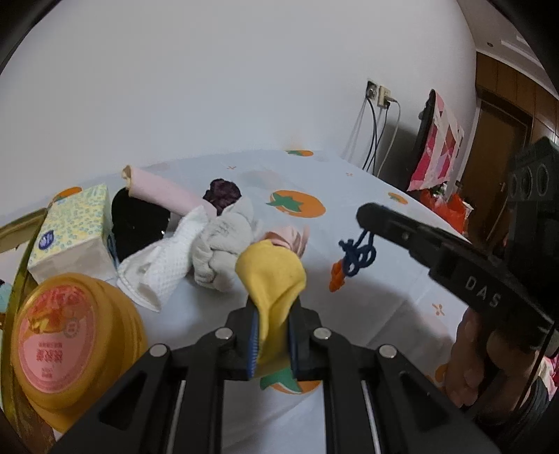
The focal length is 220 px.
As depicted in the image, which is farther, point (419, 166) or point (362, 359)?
point (419, 166)

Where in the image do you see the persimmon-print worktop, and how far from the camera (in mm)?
[367, 272], 213 mm

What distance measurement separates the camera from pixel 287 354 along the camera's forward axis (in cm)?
9.2

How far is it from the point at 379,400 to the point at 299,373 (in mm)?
32

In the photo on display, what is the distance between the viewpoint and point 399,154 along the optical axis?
92.4cm

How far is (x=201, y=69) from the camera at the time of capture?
31.8cm

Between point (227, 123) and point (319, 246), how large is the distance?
371mm

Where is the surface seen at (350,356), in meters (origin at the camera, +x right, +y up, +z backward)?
(0.027, -0.042, -0.065)

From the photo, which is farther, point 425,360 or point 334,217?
point 334,217

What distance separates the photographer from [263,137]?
512 mm

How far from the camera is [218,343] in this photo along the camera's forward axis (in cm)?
7.3

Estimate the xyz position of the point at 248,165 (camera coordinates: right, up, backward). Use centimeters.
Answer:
(-5.3, 15.3, -42.8)

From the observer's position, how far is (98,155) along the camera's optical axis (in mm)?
299

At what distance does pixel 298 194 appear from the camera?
0.342 metres

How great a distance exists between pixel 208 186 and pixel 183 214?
15.0 cm

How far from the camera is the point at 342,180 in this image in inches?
17.22

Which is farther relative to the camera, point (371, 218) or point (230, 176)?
point (230, 176)

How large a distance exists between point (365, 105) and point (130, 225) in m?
0.814
